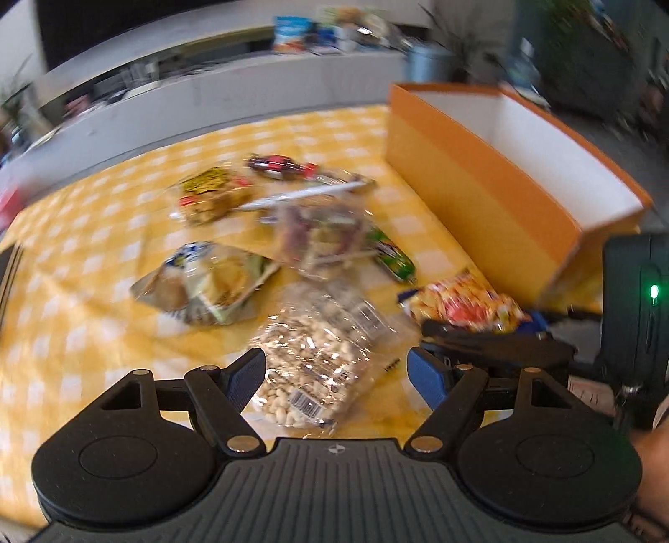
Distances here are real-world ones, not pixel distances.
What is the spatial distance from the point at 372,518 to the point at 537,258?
23.3 cm

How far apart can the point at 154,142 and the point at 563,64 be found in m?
2.98

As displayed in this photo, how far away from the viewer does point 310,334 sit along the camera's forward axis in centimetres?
21.0

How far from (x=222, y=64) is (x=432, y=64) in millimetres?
1125

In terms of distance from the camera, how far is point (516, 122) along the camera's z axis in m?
0.38

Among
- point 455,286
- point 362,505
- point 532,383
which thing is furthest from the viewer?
point 455,286

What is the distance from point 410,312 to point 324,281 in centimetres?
7.4

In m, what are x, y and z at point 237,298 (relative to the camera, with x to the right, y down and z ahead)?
(-0.075, 0.015, 0.231)

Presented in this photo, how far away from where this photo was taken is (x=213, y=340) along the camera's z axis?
0.809 ft

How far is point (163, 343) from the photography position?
0.795 feet

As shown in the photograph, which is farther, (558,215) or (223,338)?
(223,338)

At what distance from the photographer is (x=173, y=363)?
0.752 ft

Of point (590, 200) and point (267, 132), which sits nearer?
point (590, 200)

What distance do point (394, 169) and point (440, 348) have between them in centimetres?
30.7

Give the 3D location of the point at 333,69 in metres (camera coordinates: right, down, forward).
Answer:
(-0.014, -1.114, 1.404)

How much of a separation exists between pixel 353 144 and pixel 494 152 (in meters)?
0.28

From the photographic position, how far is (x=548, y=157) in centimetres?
34.7

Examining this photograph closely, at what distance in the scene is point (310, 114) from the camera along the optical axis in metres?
0.53

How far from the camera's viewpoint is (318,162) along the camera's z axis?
0.41 m

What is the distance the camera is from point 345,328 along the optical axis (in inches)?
9.27

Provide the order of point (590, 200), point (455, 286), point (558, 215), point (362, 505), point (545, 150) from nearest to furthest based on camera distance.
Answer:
1. point (362, 505)
2. point (558, 215)
3. point (455, 286)
4. point (590, 200)
5. point (545, 150)

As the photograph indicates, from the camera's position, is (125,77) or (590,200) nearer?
(590,200)

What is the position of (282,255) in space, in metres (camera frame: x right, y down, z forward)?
(-0.043, -0.019, 0.248)
